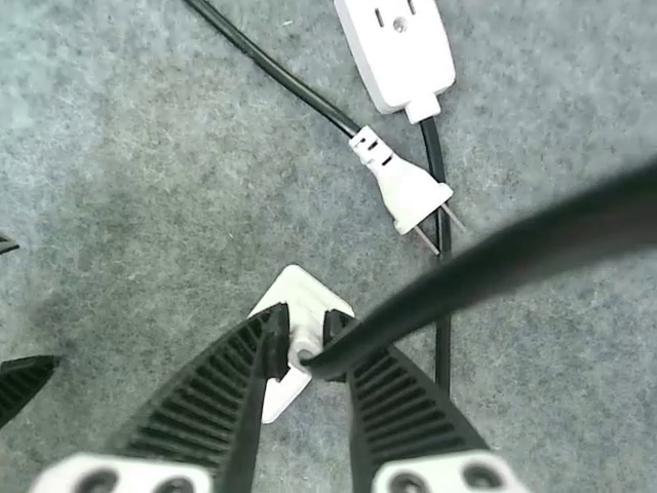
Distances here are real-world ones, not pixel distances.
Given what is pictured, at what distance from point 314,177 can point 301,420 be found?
0.313 feet

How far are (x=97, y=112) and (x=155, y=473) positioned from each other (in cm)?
15.4

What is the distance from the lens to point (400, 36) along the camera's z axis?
17.1cm

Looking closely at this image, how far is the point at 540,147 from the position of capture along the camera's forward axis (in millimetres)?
194

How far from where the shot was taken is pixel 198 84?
18.6 centimetres

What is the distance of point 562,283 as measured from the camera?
191 mm

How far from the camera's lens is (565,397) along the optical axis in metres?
0.188

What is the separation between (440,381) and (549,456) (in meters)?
0.055

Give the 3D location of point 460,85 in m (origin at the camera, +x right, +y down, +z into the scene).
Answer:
(0.056, -0.064, 0.193)

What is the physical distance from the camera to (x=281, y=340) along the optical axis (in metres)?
0.116

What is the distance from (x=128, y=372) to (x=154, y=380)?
0.010 meters

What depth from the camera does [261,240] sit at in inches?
7.25

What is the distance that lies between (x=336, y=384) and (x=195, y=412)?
0.100 metres

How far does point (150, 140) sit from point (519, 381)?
176 mm

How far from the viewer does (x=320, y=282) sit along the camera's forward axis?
0.602ft

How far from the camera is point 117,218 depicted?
0.183 meters

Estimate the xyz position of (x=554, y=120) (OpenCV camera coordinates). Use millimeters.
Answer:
(96, -50, 194)

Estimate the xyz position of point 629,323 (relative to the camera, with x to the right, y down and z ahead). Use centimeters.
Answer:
(12.5, 3.3, 19.1)
